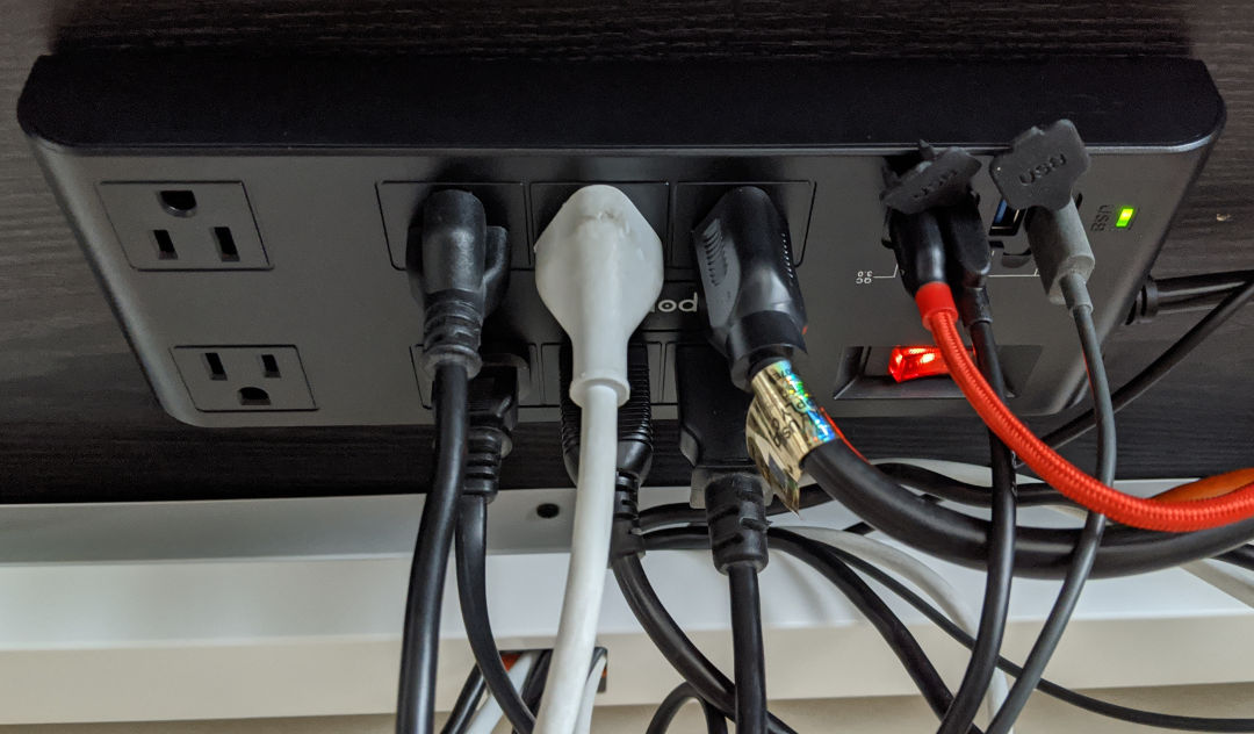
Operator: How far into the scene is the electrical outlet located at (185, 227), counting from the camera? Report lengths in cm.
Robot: 34.3 centimetres
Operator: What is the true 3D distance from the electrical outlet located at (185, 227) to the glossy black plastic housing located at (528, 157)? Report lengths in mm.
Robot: 86 millimetres
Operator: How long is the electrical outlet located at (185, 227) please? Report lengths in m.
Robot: 0.038 metres
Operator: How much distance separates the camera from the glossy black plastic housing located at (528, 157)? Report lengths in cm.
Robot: 33.1 centimetres
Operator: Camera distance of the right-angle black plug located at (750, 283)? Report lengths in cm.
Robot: 33.1 centimetres
